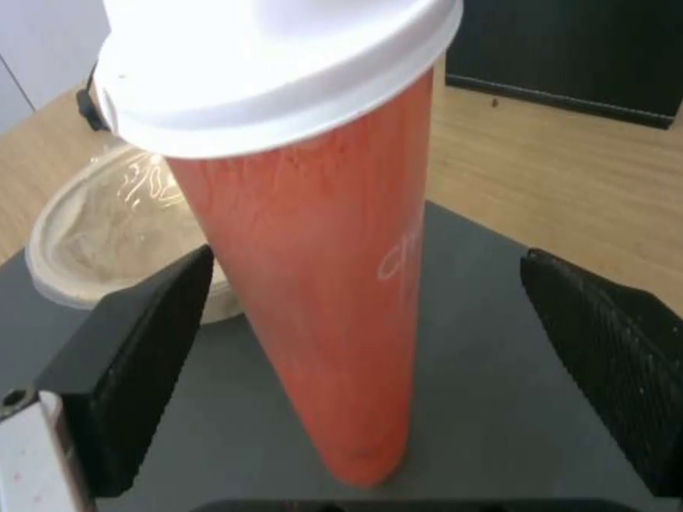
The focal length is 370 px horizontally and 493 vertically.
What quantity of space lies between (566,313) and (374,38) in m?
0.077

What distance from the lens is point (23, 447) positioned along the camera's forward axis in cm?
6.0

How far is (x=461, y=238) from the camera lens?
0.922ft

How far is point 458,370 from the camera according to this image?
0.224m

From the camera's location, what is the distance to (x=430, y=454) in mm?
200

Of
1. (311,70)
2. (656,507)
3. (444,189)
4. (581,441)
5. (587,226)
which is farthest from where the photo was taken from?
(444,189)

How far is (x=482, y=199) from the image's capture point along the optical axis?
301 millimetres

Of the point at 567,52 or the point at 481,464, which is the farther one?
the point at 567,52

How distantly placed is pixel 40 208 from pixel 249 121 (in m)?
0.454

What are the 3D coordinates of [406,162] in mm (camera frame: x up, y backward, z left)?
(17, -91, -16)

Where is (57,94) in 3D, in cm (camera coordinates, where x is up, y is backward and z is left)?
(29.4, -87.3, 68.8)

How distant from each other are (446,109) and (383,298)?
0.311 meters

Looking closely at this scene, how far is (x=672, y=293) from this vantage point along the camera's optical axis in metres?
0.231

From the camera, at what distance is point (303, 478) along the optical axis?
0.663 ft

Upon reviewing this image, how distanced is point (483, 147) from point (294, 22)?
307 mm

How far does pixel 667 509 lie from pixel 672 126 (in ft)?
0.878

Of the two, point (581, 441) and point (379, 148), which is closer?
point (379, 148)

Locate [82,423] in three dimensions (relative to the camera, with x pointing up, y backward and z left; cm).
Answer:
(-2.4, -6.9, 4.9)

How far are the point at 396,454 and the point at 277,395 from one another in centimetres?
8.1

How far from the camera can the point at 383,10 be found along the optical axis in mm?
69

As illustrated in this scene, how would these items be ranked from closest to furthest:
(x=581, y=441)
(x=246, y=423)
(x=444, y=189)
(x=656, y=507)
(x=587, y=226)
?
1. (x=656, y=507)
2. (x=581, y=441)
3. (x=246, y=423)
4. (x=587, y=226)
5. (x=444, y=189)

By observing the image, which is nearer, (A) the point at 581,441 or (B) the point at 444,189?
(A) the point at 581,441

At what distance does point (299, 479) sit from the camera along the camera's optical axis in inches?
7.95
